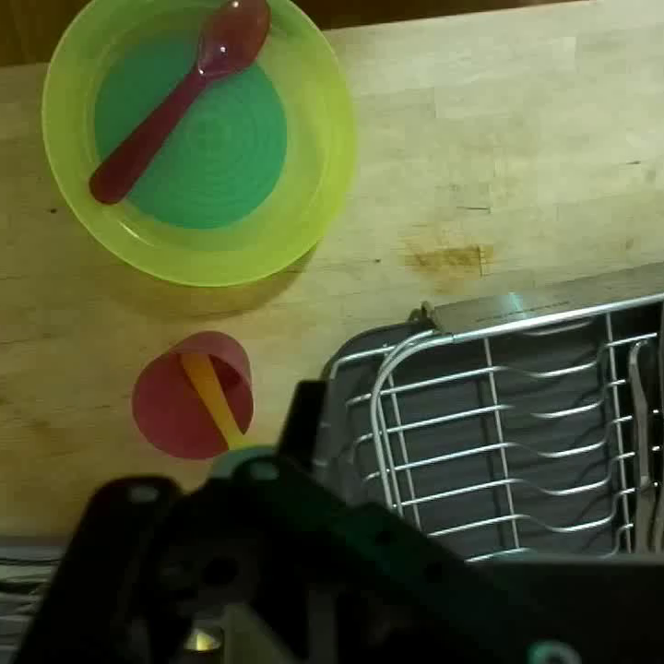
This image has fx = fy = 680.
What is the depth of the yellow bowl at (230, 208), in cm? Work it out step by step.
Real span ≈ 18.5 cm
Opposite edges: (44, 142), (354, 142)
Apparent span = 354 - 44 = 310 px
Distance from the camera = focal length · real span / apparent span = 680 · 18.5 / 310 = 40.6 cm
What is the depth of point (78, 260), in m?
0.486
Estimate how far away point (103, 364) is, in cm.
50.9
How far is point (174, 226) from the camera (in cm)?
43.7
